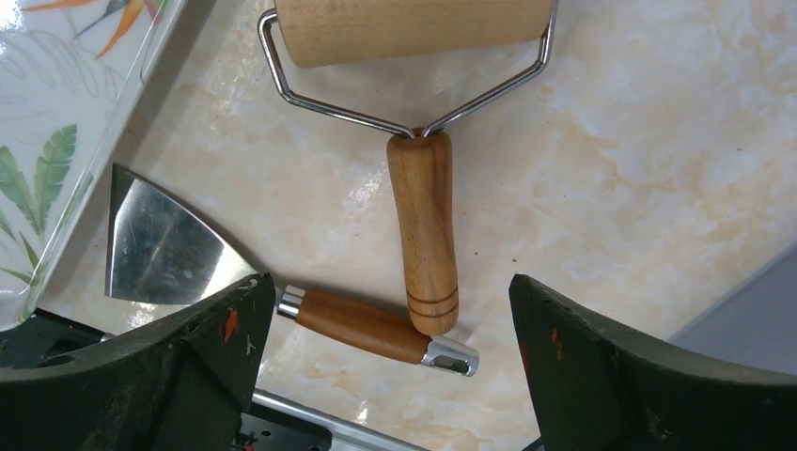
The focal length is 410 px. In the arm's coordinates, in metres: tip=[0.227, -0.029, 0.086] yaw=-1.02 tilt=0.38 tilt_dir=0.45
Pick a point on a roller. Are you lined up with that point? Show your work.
Roller: pixel (425, 225)
Where the gripper would land: (384, 198)
Offset right in the picture: about 0.019 m
Offset up in the picture: about -0.002 m
Picture right, in the arm's axes = (cos(yaw), sin(yaw)) = (cos(-1.02), sin(-1.02)) = (0.523, -0.852)
Picture up, in the arm's axes = (-sin(yaw), cos(yaw)) = (0.852, 0.523)
Move = offset right * picture right + offset up * picture up = 0.019 * (0.523, -0.852) + (-0.002) * (0.852, 0.523) = (0.008, -0.017) m
Goal = tip + move = (0.227, -0.029) + (0.008, -0.017) = (0.235, -0.046) m
Distance to move = sqrt(0.008^2 + (-0.017)^2) = 0.019 m
Lined up (within 0.02 m)? 0.019 < 0.02, so yes
